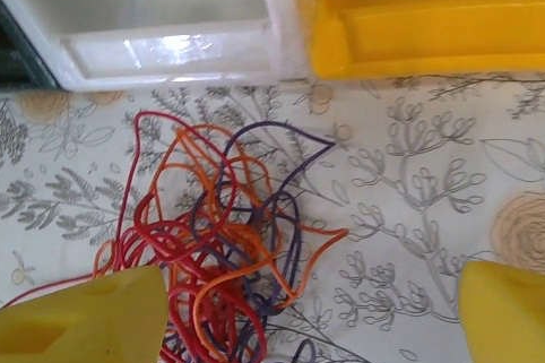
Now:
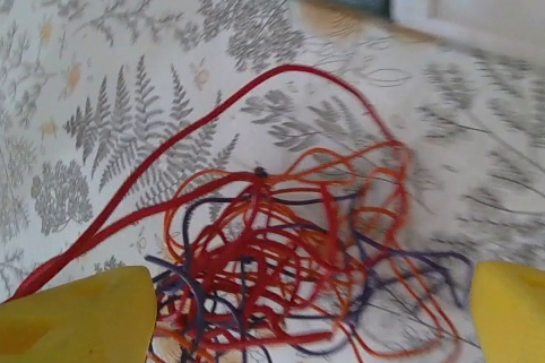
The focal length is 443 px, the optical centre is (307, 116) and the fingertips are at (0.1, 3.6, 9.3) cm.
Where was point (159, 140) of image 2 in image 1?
out of view
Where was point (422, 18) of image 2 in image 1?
[82, 82]
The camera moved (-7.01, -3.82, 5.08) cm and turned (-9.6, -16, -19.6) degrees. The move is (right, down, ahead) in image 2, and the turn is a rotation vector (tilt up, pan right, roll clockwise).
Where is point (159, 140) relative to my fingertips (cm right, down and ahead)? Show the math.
In image 1: out of view, so can't triangulate
Depth: about 26.4 cm
Right of the camera = (x - centre x) * depth / focal length = (159 - 307) * 26.4 / 443 = -8.8 cm
Down from the camera = (y - centre y) * depth / focal length = (140 - 116) * 26.4 / 443 = 1.4 cm
From the fingertips = (right, down, depth) - fingertips = (-8.8, 1.4, 26.4) - (0.1, 3.6, 9.3) = (-8.9, -2.2, 17.1) cm
Between the fingers? no
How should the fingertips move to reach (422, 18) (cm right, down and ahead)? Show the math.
In image 1: (82, 82)
Lens distortion: small
With the camera's turn undone = (82, 82) rotated by (9.6, 16, 19.6) degrees = (249, -37)
Disparity in x = 249 - 422 = -173 px
Pixels from centre = 249 - 307 = -58 px
Depth = (focal length * move right - pixels from centre * move ahead) / disparity = (443 * (-7.01) - (-58) * 5.08) / (-173) = (-3105.43 - (-294.64)) / (-173) = -2810.79 / (-173) = 16.2 cm
Right of the camera = (x - centre x) * depth / focal length = (422 - 307) * 16.2 / 443 = 4.2 cm
Down from the camera = (y - centre y) * depth / focal length = (18 - 116) * 16.2 / 443 = -3.6 cm
From the fingertips = (right, down, depth) - fingertips = (4.2, -3.6, 16.2) - (0.1, 3.6, 9.3) = (4.1, -7.2, 6.9) cm
Between the fingers? no
